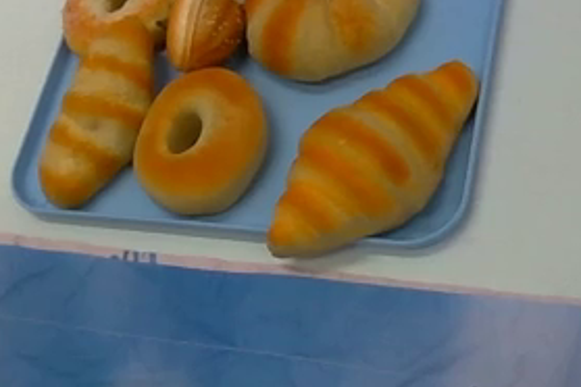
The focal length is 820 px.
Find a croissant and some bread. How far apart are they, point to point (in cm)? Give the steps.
Croissant: at (369, 165), depth ≈ 43.1 cm
Bread: at (334, 9), depth ≈ 49.1 cm
Offset across the image ≈ 10.4 cm
Depth offset = 49.1 - 43.1 = 6.0 cm
Distance = sqrt(offset across the image^2 + depth offset^2) = sqrt(10.4^2 + 6.0^2) = 12.0 cm
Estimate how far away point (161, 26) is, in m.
0.56
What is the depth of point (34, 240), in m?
0.55
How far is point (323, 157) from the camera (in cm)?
44.4
